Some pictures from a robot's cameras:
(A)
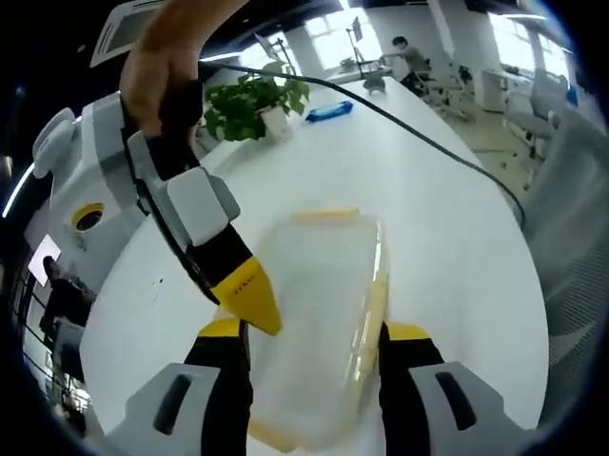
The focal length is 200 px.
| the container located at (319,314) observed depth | 19 centimetres |
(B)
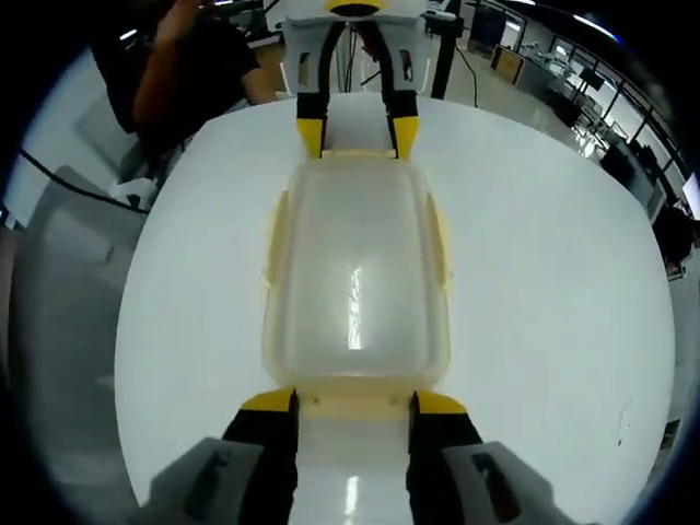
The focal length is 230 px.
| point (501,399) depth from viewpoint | 12 centimetres |
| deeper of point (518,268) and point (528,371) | point (518,268) |
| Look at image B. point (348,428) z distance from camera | 11 centimetres |
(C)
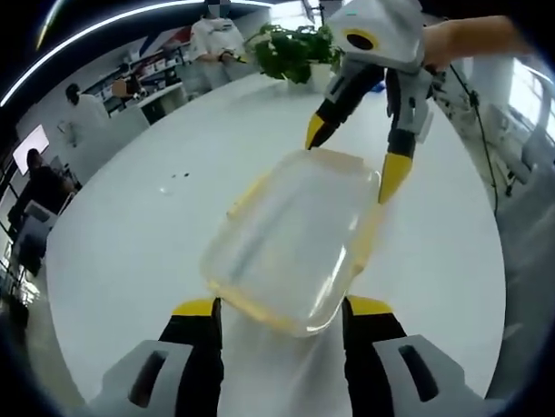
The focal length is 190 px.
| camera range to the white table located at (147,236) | 25 centimetres |
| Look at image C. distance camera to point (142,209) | 30 centimetres |
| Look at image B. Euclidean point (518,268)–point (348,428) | 17 centimetres |
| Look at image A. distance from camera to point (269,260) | 26 centimetres |
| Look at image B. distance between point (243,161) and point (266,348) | 19 centimetres |
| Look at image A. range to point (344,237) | 25 centimetres |
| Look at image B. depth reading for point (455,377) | 12 centimetres |
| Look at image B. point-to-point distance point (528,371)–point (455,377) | 6 centimetres |
